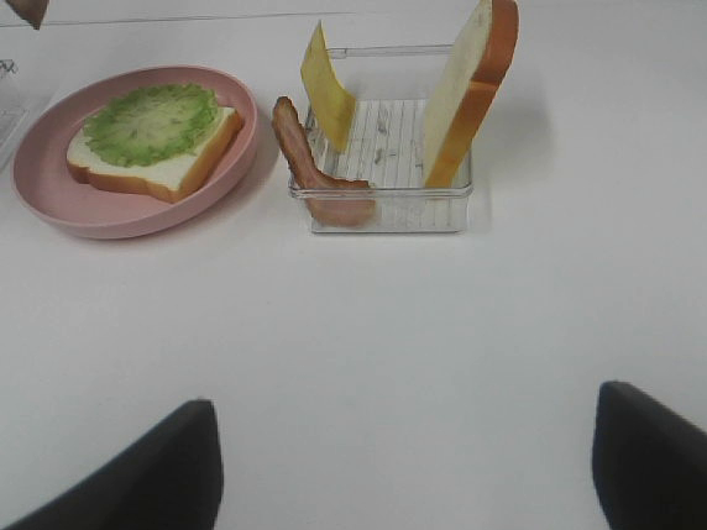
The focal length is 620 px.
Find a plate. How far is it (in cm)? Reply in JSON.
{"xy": [87, 210], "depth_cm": 51.0}
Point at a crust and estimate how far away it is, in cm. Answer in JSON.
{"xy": [121, 184], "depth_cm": 51.3}
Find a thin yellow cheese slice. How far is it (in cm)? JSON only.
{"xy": [334, 104], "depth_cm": 54.4}
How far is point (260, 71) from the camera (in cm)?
63.2
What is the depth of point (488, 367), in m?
0.40
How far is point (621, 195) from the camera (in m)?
0.48
